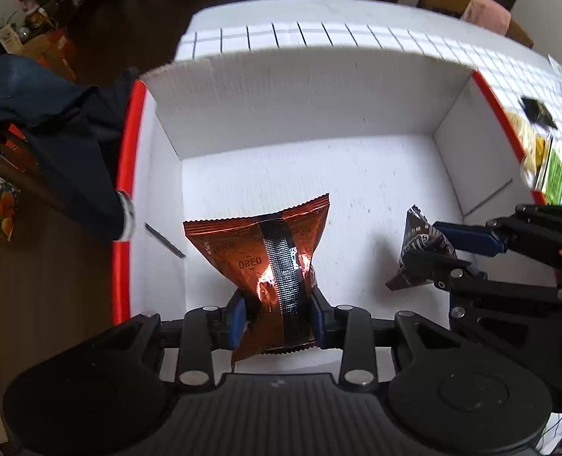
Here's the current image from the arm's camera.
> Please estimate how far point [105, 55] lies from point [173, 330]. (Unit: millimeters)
2132
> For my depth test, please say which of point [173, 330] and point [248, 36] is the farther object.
point [248, 36]
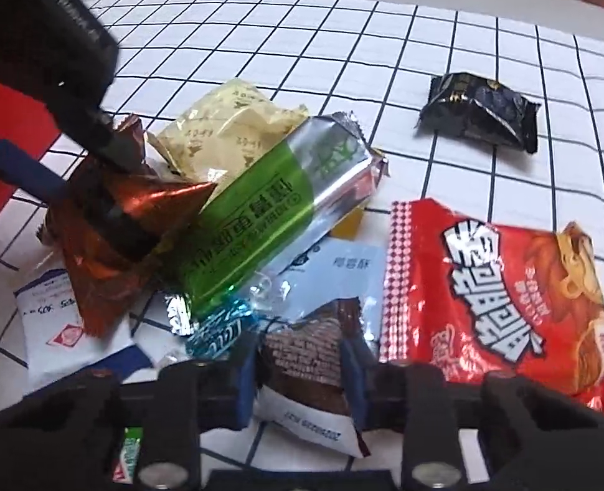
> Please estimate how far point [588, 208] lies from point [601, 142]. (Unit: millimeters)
70
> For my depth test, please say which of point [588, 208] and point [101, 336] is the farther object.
point [588, 208]
